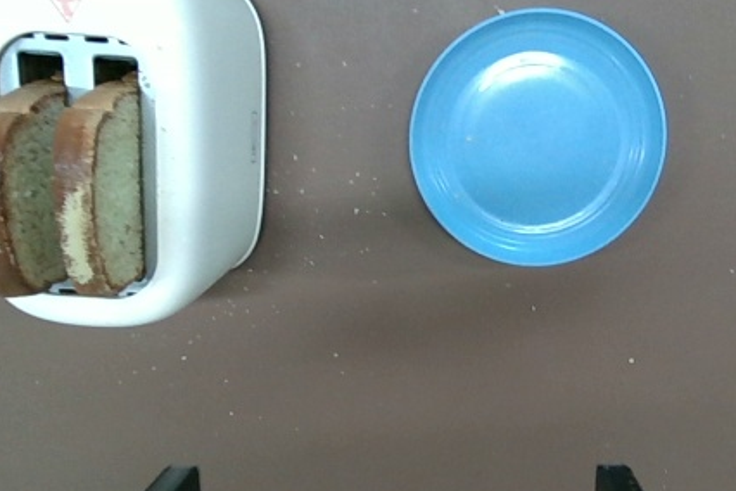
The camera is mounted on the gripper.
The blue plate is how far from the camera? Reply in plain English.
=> Roughly 0.530 meters from the viewpoint.
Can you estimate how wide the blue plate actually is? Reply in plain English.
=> The blue plate: about 0.198 meters.
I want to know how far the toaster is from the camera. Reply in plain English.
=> Depth: 0.360 meters.
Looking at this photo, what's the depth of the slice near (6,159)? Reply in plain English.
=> About 0.318 meters from the camera.
